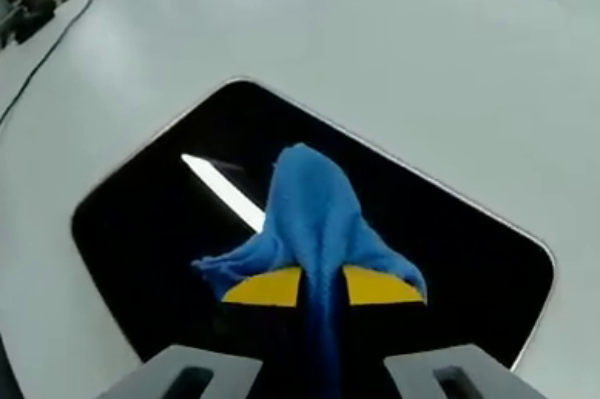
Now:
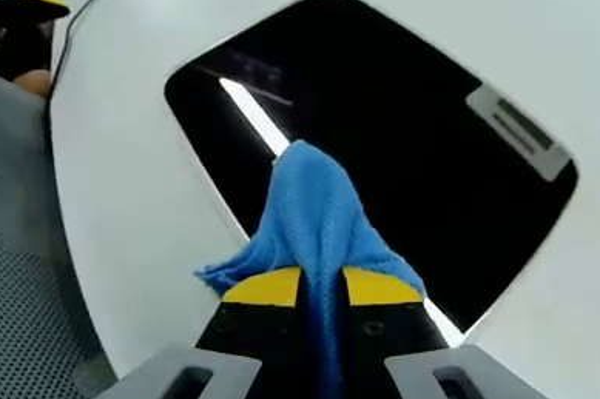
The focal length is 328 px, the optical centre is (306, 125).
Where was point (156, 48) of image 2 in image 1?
[70, 168]
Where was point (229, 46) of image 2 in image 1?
[137, 167]
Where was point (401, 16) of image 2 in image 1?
[329, 98]
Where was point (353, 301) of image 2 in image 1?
on the gripper
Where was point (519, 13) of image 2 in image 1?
[466, 61]
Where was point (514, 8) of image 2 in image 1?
[460, 57]
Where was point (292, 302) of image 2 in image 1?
on the gripper
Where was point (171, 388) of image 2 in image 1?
on the gripper
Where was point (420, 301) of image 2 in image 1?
on the gripper
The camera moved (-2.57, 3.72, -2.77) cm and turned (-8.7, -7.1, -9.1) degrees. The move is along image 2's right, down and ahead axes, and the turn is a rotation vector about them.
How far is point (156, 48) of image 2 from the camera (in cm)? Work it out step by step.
In image 1: (70, 168)
Lens distortion: too large to triangulate
Depth ≈ 23.9 cm
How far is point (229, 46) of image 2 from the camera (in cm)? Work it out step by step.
In image 1: (137, 167)
Lens distortion: too large to triangulate
Depth ≈ 21.8 cm
